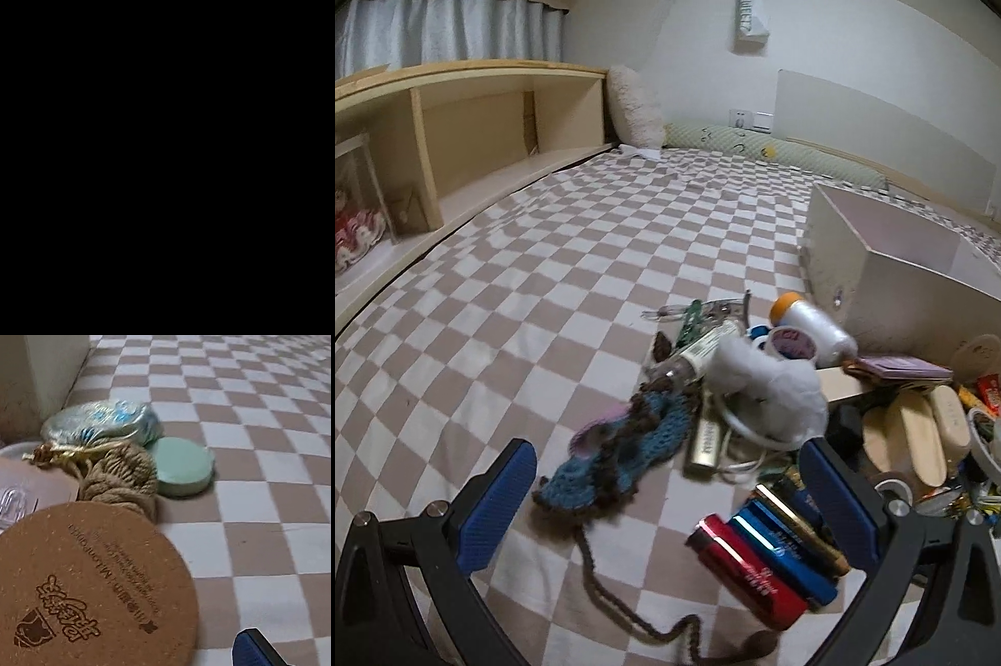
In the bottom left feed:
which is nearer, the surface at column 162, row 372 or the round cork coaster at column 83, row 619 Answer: It looks like the round cork coaster at column 83, row 619 is nearer.
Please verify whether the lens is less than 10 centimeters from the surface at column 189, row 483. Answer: No.
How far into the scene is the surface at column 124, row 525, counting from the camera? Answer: Somewhere near 13.4 centimeters.
